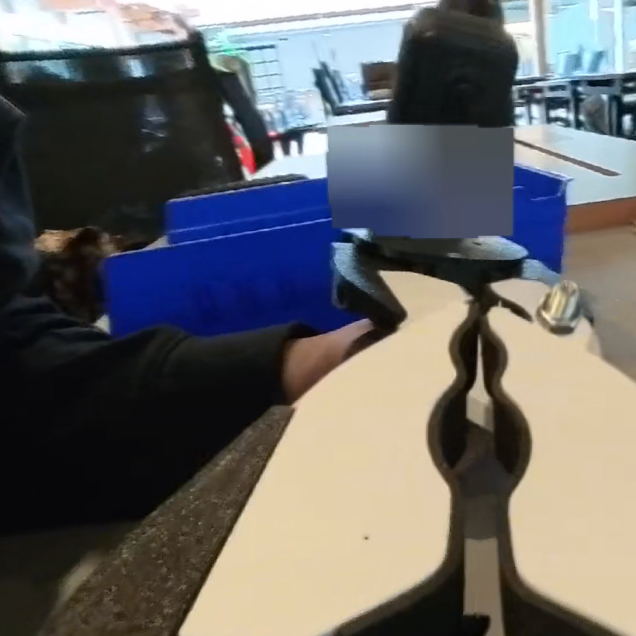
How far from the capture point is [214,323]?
0.40 m

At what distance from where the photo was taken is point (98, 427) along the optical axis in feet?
1.05

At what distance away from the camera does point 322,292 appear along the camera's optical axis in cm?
39.9

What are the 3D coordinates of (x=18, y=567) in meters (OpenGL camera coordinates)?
(-0.121, -0.110, -0.306)

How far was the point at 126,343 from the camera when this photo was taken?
13.28 inches

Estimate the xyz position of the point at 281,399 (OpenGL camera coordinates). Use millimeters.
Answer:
(-12, -39, -294)

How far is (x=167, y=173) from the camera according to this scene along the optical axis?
1.55 meters

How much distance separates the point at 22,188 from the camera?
1.275 ft

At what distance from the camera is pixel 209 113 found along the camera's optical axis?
61.33 inches

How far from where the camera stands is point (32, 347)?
13.73 inches

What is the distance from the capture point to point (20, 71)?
150.9cm
